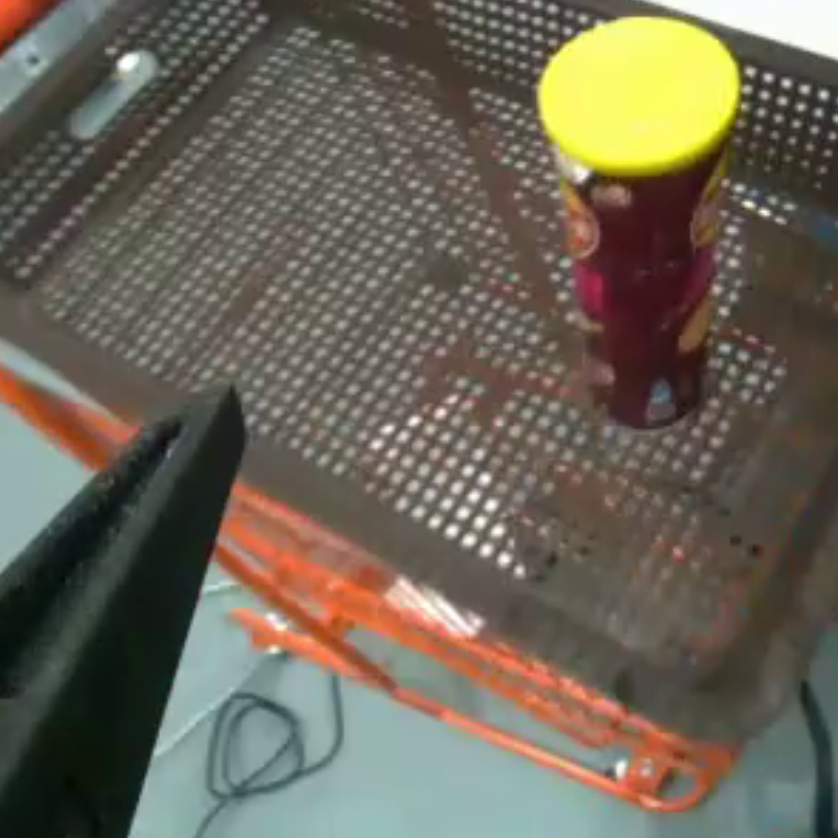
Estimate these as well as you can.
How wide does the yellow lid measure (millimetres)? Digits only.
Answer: 73
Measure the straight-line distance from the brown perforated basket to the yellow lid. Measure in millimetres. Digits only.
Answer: 394
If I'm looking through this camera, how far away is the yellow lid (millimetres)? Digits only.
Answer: 344
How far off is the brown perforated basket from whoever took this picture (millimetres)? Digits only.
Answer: 630
